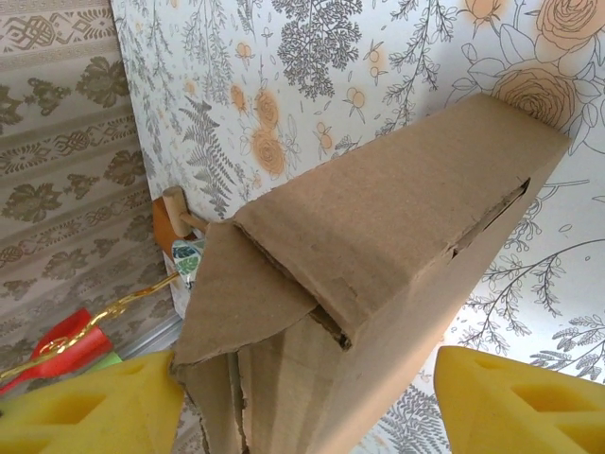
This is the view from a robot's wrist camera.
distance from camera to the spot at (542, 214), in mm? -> 201 mm
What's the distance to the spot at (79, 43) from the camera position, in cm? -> 43.5 cm
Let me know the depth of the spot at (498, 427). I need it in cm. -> 6.6 cm
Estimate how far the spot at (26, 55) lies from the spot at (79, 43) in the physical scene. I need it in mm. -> 58 mm
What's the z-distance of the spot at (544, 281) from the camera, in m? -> 0.218 m
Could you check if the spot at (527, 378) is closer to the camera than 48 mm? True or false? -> false
